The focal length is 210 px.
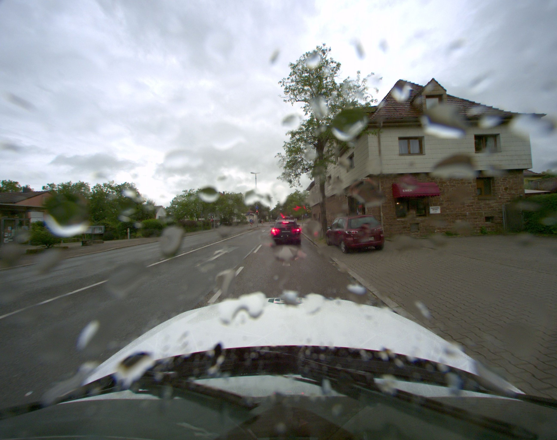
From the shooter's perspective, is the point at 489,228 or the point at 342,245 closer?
the point at 342,245

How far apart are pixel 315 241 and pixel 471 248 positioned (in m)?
7.25

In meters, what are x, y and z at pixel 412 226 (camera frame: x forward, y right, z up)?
(12.44, 7.75, -0.45)

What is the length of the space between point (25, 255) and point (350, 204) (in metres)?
21.2

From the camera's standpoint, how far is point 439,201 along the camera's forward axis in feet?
41.3

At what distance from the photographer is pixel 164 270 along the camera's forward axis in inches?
260

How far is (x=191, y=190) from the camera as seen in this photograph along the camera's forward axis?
61.6 meters

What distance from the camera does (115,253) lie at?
11.6 m

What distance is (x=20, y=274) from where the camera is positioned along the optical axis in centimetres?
723

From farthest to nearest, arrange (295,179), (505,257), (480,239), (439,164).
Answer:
(295,179) > (439,164) > (480,239) > (505,257)

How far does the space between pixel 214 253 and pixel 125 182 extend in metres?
66.8

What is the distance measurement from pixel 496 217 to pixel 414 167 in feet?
19.1

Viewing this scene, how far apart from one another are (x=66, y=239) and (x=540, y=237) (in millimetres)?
27114

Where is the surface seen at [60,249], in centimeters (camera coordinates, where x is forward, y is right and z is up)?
(1368, -1458, -201)

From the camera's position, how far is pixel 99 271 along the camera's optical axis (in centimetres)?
675

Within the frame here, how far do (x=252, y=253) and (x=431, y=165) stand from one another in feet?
38.0

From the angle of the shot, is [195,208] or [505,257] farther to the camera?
[195,208]

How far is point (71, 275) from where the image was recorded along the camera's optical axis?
645 cm

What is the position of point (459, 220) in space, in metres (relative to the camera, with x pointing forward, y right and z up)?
(12.47, 10.57, -0.10)

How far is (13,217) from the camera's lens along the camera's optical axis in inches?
831

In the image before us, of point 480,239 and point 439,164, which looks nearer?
point 480,239

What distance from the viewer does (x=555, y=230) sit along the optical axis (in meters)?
10.0

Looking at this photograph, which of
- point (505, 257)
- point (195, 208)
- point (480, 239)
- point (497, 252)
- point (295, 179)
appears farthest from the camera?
point (195, 208)
